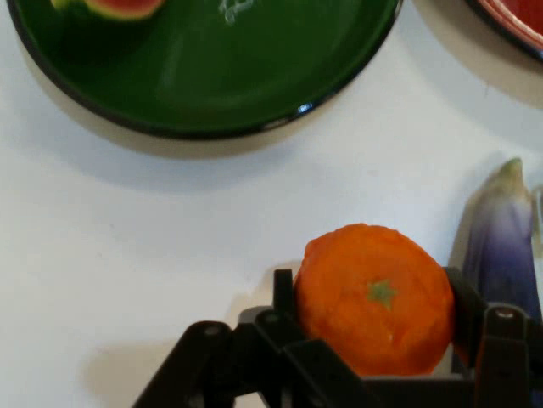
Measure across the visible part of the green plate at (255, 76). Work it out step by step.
Actual size ≈ 16.7 cm
Edge pixels: (41, 69), (361, 69)
Size in the image = 361 - 41 = 320 px
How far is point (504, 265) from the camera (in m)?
0.250
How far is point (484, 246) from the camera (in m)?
0.258
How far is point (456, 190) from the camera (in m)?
0.288
